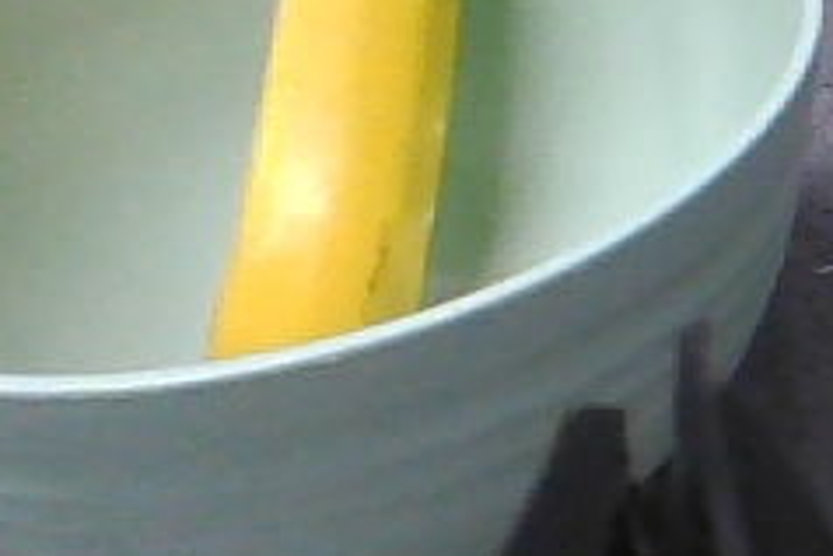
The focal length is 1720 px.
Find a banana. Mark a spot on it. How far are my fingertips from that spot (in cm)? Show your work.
Where the fingertips would meet: at (677, 534), depth: about 11.7 cm
Banana: at (351, 127), depth: about 35.4 cm
Ahead = object depth - fingertip depth = 35.4 - 11.7 = 23.7 cm
Right of the fingertips: about -6.1 cm
Down from the fingertips: about -1.8 cm
Distance = sqrt(ahead^2 + right^2 + down^2) = sqrt(23.7^2 + (-6.1)^2 + (-1.8)^2) = 24.5 cm
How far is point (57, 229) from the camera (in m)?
0.382
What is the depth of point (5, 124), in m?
0.378
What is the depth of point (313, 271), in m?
0.341
